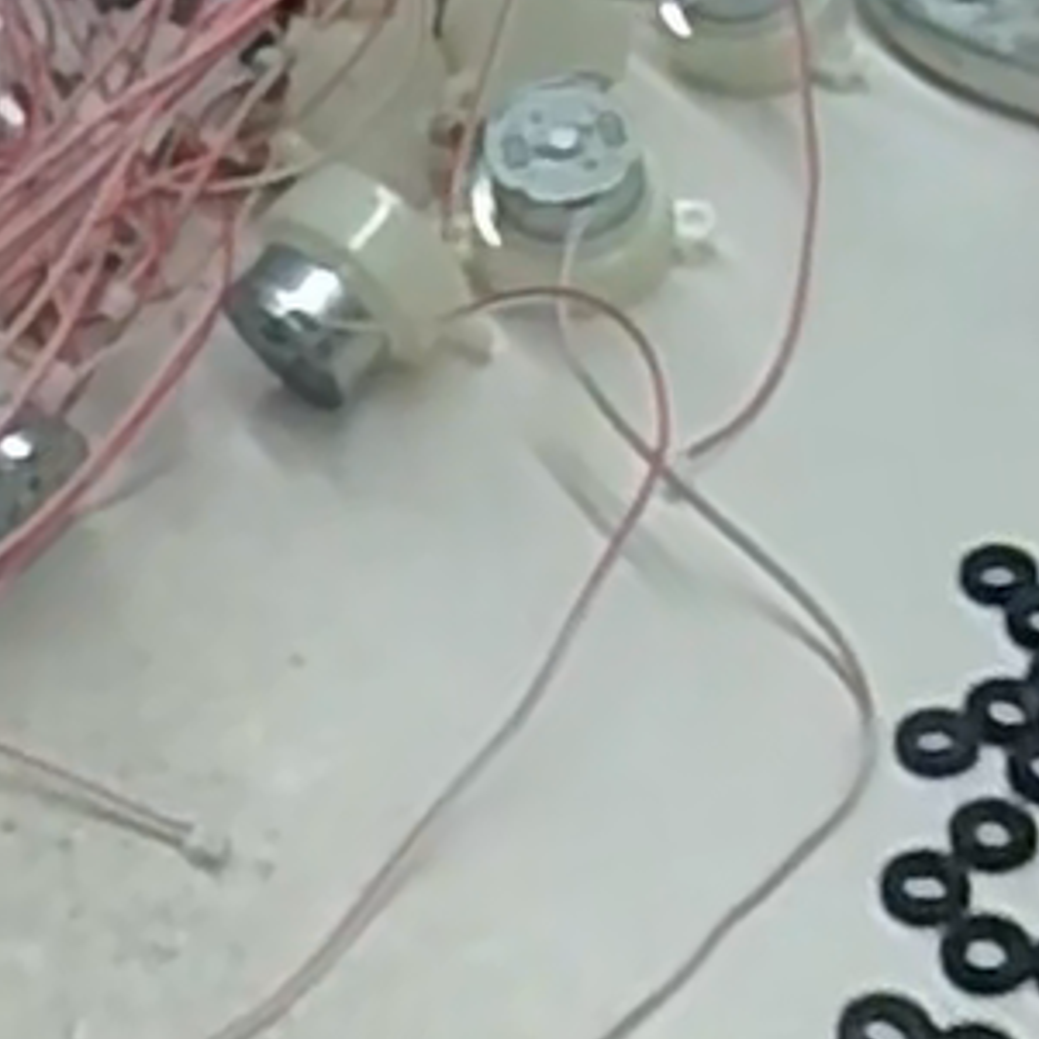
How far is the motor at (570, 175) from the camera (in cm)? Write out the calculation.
Edges: (579, 75), (581, 289)
True size ≈ 3.3 cm
Size in pixels = √((581 − 579)² + (289 − 75)²) = 214 px
Focal length ≈ 2370 px
Distance from the camera = focal length × true size ÷ size in pixels = 2370 × 3.3 ÷ 214 = 36.5 cm
